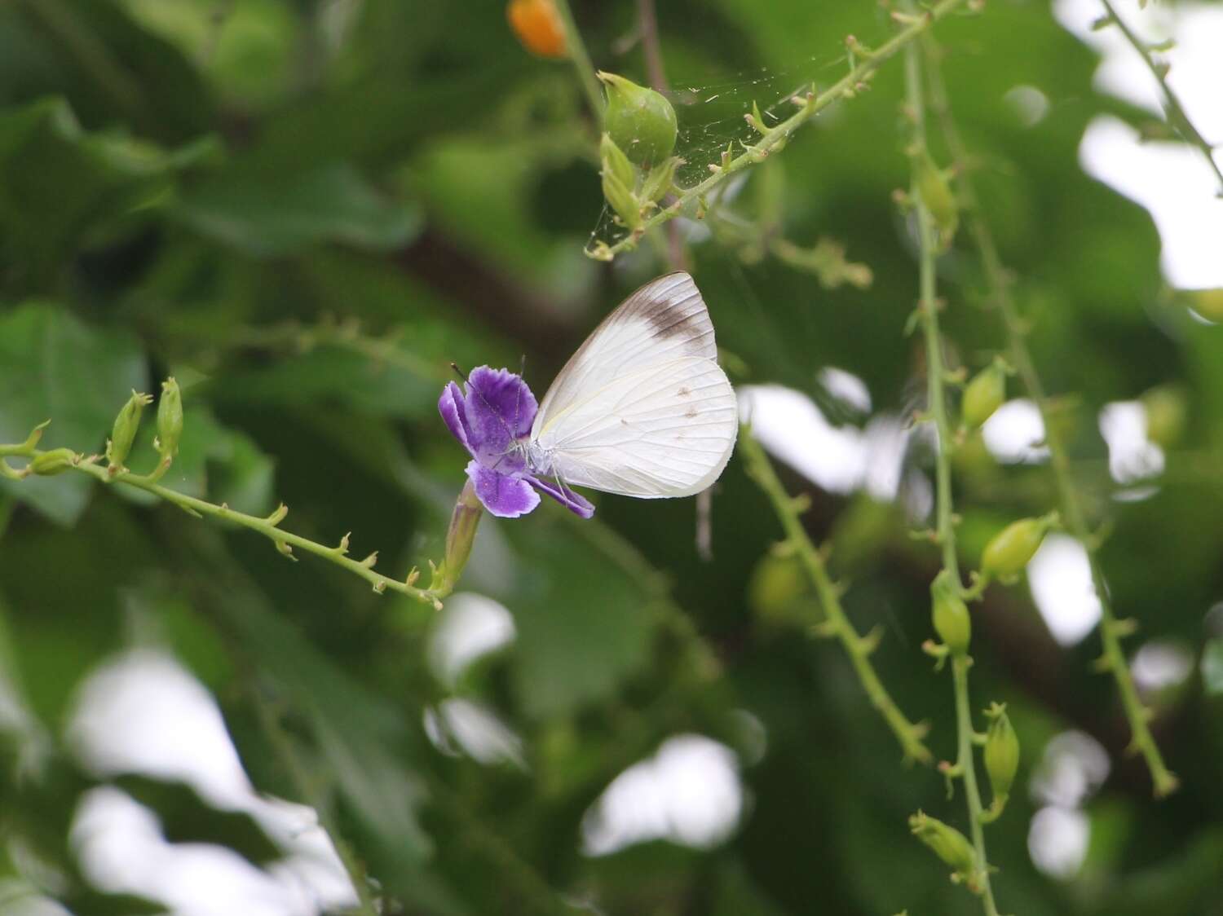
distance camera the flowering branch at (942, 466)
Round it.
22 centimeters

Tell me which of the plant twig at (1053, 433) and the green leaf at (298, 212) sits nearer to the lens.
the plant twig

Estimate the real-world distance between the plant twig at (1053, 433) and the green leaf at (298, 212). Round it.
12 centimeters

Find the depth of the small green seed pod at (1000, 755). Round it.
21 centimeters

